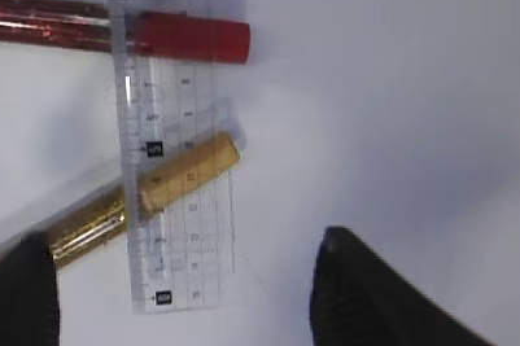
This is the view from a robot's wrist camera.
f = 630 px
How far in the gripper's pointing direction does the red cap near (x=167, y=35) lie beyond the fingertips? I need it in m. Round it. 0.08
